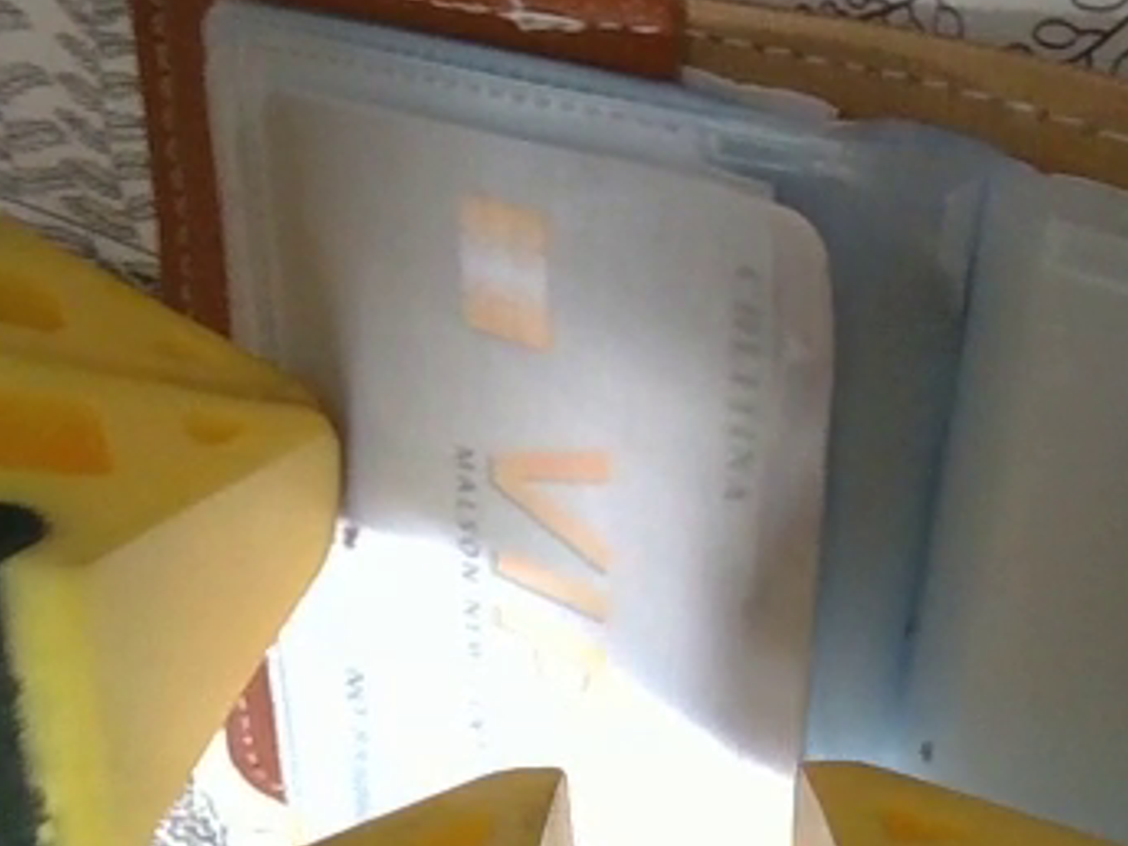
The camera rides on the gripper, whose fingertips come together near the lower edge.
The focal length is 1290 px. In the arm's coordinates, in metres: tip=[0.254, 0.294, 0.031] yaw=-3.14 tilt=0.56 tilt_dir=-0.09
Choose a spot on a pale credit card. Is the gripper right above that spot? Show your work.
Pale credit card: at (595, 401)
Going straight down, the gripper lands at: (740, 754)
Offset right in the image ≈ -0.013 m
Offset up in the image ≈ 0.027 m
Image right, in the arm's axes = (cos(yaw), sin(yaw)) = (cos(-3.14), sin(-3.14)) = (-1.000, -0.002)
Image up, in the arm's axes = (-sin(yaw), cos(yaw)) = (0.002, -1.000)
Move = offset right · image right + offset up · image up = -0.013 · (-1.000, -0.002) + 0.027 · (0.002, -1.000) = (0.013, -0.027) m
Target = tip + move = (0.254, 0.294) + (0.013, -0.027) = (0.267, 0.267) m
Distance to move = √(0.013² + (-0.027)²) = 0.030 m
Lined up (within 0.02 m)? 0.030 ≥ 0.02, so no
